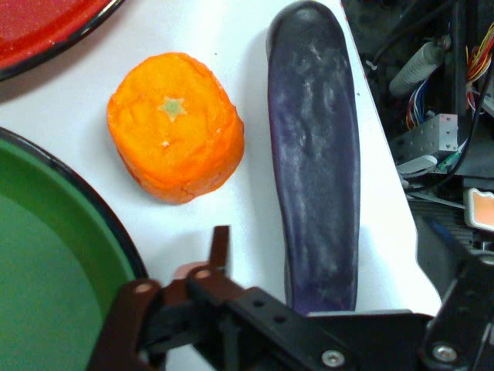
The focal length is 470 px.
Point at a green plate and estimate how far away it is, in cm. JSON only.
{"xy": [67, 251], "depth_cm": 21.2}
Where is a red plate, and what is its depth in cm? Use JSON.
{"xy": [38, 30], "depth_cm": 22.5}
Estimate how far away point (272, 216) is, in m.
0.234
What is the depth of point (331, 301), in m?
0.206
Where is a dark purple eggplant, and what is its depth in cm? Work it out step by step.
Position in the image: (311, 98)
Opposite edges: (274, 160), (359, 152)
Size in the image = √((359 - 274)² + (160 - 152)²) = 85 px
Physical size ≈ 3.9 cm
Depth = focal length × physical size / size in the image = 470 × 3.9 / 85 = 21.6 cm
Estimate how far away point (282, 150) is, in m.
0.209
